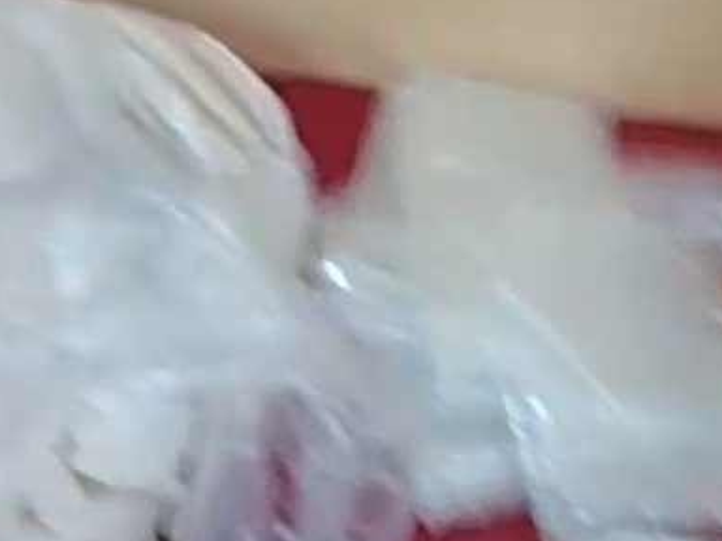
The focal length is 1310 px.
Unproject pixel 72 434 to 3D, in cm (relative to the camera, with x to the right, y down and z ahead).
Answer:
(-11.4, 6.5, 50.7)

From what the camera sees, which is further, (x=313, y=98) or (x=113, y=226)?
(x=313, y=98)

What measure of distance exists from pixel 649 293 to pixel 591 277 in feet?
0.091

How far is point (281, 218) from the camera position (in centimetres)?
57.2

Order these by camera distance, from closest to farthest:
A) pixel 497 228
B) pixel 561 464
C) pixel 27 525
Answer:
pixel 27 525, pixel 561 464, pixel 497 228

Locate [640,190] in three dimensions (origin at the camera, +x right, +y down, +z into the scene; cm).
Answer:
(12.8, -3.7, 65.1)

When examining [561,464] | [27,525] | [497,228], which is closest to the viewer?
[27,525]

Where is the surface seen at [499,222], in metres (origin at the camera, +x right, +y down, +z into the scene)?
(0.061, -0.021, 0.621)

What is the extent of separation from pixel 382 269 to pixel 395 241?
15mm

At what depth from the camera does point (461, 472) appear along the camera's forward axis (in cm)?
55.2

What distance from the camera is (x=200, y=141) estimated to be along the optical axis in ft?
1.642

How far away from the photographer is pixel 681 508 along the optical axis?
0.558m

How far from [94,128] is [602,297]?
239mm

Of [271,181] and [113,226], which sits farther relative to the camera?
[271,181]

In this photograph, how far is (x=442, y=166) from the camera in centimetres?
63.9

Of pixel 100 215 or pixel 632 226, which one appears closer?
pixel 100 215

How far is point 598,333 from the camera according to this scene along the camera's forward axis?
1.941 ft

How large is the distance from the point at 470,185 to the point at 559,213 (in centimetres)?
4.2

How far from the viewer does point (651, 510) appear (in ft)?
1.823

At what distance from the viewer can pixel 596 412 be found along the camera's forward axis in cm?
57.3

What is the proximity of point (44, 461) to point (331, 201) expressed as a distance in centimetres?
20.0

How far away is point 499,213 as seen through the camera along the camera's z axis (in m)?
0.625

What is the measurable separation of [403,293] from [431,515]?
9.9cm
